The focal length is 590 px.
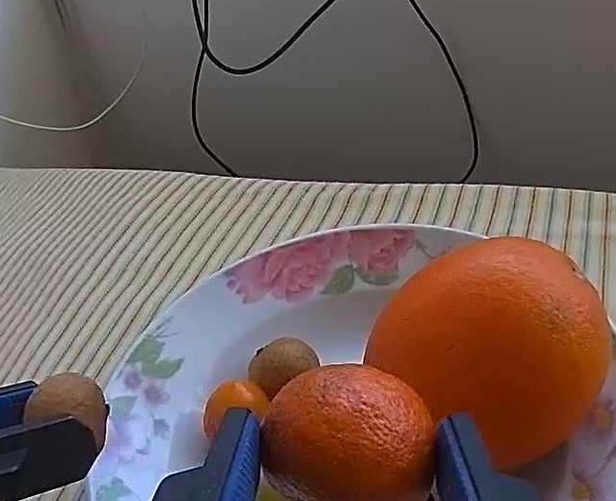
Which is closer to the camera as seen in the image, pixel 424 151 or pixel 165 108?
pixel 424 151

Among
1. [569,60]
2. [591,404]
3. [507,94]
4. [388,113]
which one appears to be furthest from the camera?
[388,113]

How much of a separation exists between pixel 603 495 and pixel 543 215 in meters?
0.163

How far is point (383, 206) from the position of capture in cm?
29.9

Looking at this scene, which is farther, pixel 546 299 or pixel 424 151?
pixel 424 151

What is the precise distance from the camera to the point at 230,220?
0.317 m

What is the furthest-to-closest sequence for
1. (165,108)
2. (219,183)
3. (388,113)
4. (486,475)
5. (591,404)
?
(165,108), (388,113), (219,183), (591,404), (486,475)

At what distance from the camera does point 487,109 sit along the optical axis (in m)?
0.455

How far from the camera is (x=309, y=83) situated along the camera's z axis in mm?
500

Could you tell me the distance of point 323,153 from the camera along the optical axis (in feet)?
1.780

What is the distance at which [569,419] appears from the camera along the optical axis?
13.4 centimetres

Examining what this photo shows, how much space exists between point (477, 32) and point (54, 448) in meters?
0.408

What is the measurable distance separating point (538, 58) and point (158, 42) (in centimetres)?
34.7

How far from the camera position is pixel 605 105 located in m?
0.410

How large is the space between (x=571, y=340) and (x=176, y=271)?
210mm

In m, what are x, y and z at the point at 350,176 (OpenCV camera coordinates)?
(0.039, -0.070, 0.547)

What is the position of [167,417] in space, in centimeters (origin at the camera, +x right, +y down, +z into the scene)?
(-4.9, 5.7, 19.3)

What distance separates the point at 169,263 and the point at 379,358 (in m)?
0.170

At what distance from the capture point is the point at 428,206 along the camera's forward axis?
29.2cm

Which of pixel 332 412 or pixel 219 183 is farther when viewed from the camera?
pixel 219 183

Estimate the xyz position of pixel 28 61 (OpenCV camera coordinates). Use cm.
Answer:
(-29.2, -19.8, 54.1)

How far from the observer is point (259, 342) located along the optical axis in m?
0.221

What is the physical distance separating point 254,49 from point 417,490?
456mm
